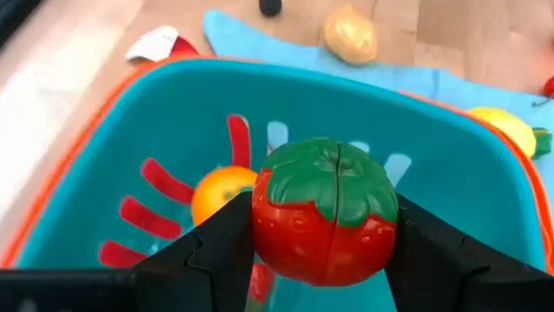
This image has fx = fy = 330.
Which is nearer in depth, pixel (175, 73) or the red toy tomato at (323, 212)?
The red toy tomato at (323, 212).
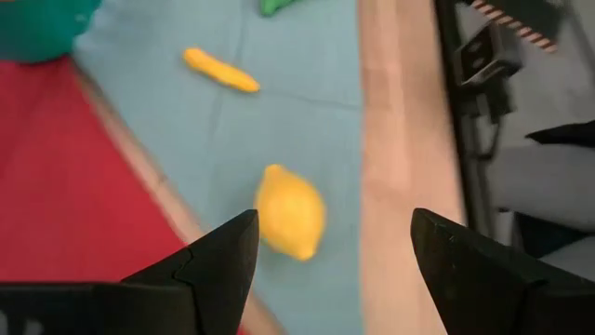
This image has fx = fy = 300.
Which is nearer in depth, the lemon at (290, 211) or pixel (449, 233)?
Pixel (449, 233).
